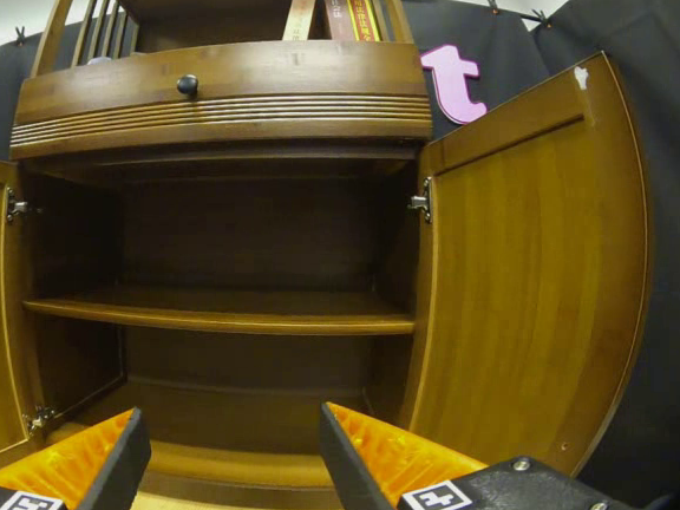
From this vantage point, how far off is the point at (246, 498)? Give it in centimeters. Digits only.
53.8

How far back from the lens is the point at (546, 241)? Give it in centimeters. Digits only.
23.7

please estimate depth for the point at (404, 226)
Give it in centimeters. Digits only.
55.0

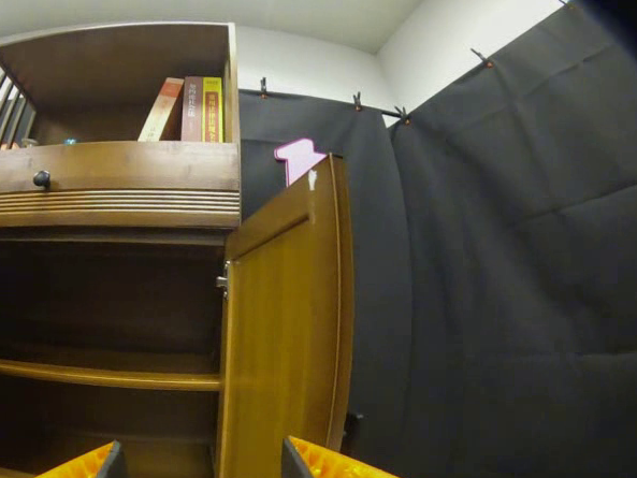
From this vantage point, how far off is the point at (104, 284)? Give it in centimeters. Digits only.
72.5

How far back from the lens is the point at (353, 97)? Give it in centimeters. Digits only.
138.8

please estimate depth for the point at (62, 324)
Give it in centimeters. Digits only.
65.5

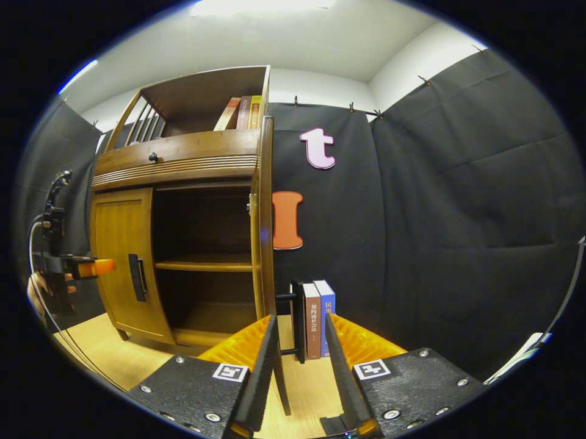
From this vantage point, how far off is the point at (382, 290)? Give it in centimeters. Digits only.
97.5

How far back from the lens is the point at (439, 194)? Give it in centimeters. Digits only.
68.5

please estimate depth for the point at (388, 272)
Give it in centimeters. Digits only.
97.8

